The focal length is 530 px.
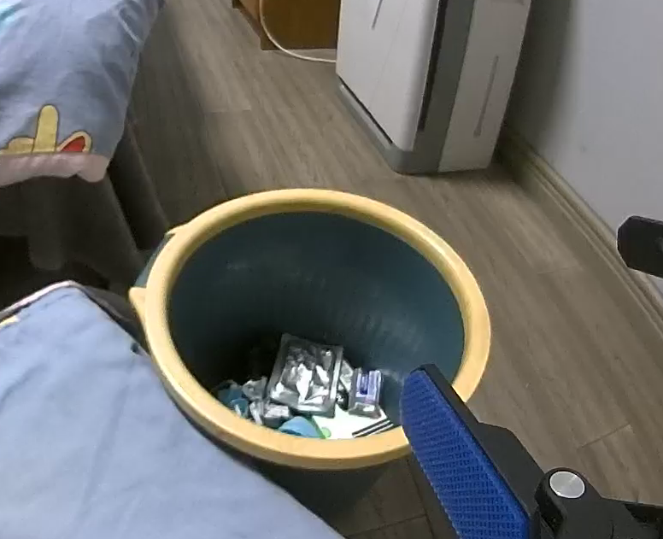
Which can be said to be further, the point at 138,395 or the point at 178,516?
the point at 138,395

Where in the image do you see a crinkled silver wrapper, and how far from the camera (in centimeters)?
(308,376), 53.1 centimeters

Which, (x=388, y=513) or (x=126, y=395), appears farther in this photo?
(x=388, y=513)

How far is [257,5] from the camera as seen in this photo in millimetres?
1352

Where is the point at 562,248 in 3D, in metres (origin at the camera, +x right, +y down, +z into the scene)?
(0.442, -0.032, 0.928)

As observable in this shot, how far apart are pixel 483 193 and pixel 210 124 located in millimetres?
584

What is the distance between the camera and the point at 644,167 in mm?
759

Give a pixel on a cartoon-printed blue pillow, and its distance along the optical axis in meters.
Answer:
(108, 521), 0.268 meters

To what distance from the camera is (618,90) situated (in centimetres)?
77.1

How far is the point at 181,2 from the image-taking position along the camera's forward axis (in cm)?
170.1

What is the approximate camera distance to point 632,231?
0.558 feet

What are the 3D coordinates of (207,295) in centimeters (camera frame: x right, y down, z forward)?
(-10.7, 2.3, 44.8)

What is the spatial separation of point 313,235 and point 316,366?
144mm

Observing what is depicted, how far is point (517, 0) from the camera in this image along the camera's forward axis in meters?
0.82

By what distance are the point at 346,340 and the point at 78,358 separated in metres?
0.30

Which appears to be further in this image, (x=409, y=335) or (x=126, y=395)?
(x=409, y=335)

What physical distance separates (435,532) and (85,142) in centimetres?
52.7

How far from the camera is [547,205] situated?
3.258 ft

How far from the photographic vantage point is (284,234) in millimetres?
483
